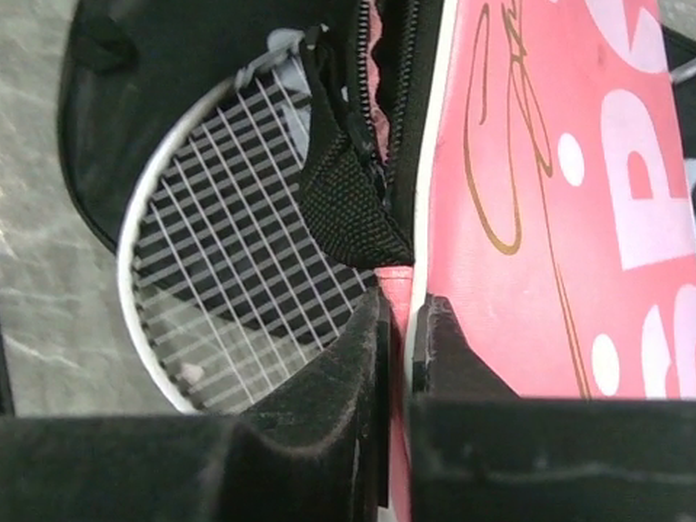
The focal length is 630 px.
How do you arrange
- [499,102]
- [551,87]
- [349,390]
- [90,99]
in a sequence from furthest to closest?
[90,99]
[551,87]
[499,102]
[349,390]

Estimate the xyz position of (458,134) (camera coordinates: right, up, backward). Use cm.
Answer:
(2.9, 3.3, -15.9)

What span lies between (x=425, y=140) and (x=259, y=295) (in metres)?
0.175

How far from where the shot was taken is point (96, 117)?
284 mm

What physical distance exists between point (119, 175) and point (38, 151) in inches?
1.57

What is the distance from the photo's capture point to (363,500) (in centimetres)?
8.4

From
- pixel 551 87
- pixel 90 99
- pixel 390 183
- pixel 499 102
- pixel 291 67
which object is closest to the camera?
pixel 390 183

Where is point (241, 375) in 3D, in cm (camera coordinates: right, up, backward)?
(-4.8, -5.3, -30.5)

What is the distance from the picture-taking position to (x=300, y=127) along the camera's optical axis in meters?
0.307

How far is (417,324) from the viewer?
12.6 cm

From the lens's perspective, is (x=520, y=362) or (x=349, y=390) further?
(x=520, y=362)

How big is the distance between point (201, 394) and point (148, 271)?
61mm

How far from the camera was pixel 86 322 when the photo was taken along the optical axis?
0.983 ft

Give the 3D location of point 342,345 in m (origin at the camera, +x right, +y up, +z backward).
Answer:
(-0.001, -0.014, -0.110)

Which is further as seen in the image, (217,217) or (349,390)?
(217,217)

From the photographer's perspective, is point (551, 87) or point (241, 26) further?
point (241, 26)

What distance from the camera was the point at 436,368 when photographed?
9.6 centimetres

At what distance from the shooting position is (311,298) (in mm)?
307

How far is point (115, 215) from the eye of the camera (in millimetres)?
290

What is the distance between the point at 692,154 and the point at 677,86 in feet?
0.136

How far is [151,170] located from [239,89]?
0.053m

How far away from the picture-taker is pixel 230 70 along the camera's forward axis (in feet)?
0.970

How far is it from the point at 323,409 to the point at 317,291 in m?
0.225
